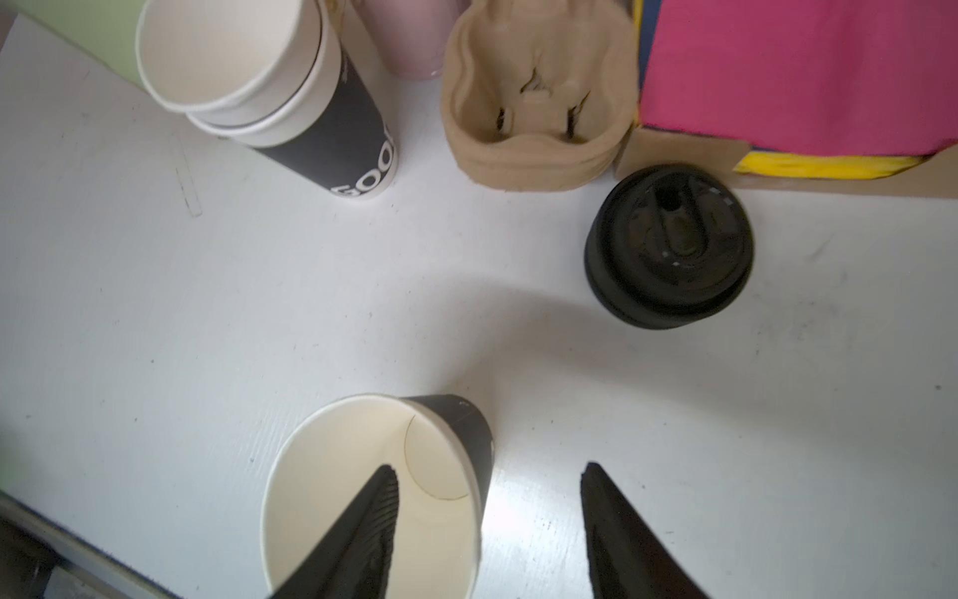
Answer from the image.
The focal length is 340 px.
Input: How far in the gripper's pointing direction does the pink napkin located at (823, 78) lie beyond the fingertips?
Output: 145 millimeters
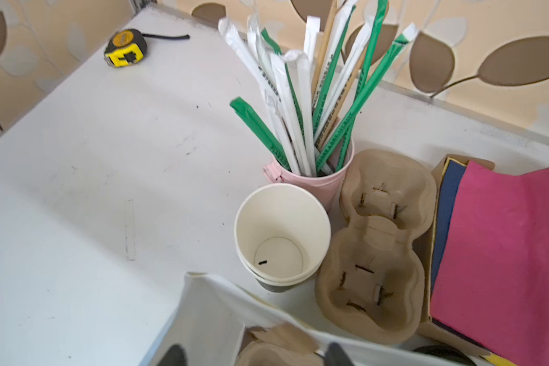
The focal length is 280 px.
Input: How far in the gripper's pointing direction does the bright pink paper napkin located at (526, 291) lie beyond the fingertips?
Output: 157 millimeters
